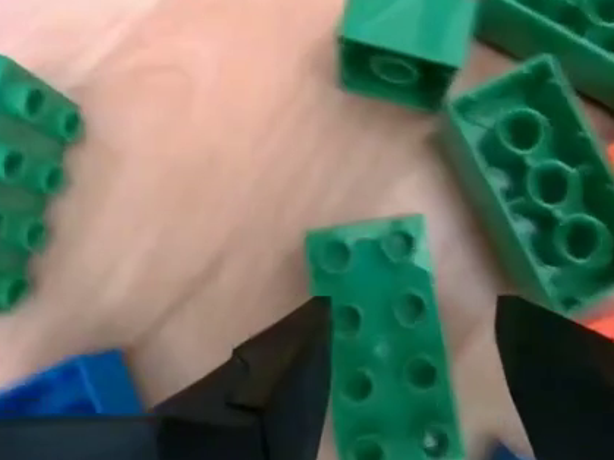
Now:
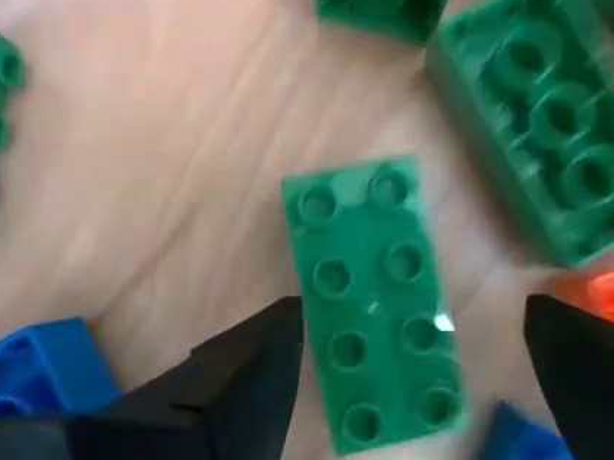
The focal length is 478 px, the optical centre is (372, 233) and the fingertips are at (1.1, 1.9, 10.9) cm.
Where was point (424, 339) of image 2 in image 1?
[424, 378]
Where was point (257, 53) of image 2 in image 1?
[286, 116]
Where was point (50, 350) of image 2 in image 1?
[94, 378]
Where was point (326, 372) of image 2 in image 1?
[337, 405]
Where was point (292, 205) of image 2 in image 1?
[313, 255]
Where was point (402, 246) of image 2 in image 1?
[407, 295]
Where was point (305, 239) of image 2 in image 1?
[323, 285]
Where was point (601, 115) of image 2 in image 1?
[587, 183]
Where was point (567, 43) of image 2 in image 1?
[558, 120]
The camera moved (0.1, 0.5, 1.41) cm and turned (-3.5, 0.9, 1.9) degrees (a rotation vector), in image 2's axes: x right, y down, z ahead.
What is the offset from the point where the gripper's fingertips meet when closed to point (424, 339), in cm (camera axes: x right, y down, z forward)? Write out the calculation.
Match in image 1: (424, 378)
Lens distortion: small
Corrected for the turn = (424, 378) rotated by (3.5, -0.9, -1.9) degrees = (420, 345)
Shift in y = 345 - 339 = 6 px, too small to triangulate
Depth by eye ≈ 10.3 cm
Right of the camera = (x - centre x) * depth / focal length = (424 - 372) * 10.3 / 478 = 1.1 cm
Down from the camera = (y - centre y) * depth / focal length = (339 - 233) * 10.3 / 478 = 2.3 cm
Offset = (right, down, depth) - fingertips = (1.1, 2.3, 10.3) - (1.1, 1.9, 10.9) = (0.0, 0.4, -0.6) cm
Between the fingers? yes
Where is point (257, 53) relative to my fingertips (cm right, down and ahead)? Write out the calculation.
Match in image 1: (286, 116)
Lens distortion: small
Corrected for the turn = (286, 116) rotated by (3.5, -0.9, -1.9) degrees = (272, 87)
Shift in y = 87 - 53 = 34 px
Pixels from centre = 87 - 233 = -146 px
Depth = (focal length * move down - pixels from centre * move ahead) / shift = (478 * 0.5 - (-146) * 1.41) / 34 = (239 - (-205.86)) / 34 = 444.86 / 34 = 13.1 cm
Right of the camera = (x - centre x) * depth / focal length = (257 - 372) * 13.1 / 478 = -3.2 cm
Down from the camera = (y - centre y) * depth / focal length = (53 - 233) * 13.1 / 478 = -4.9 cm
Offset = (right, down, depth) - fingertips = (-3.2, -4.9, 13.1) - (1.1, 1.9, 10.9) = (-4.3, -6.8, 2.2) cm
Between the fingers? no
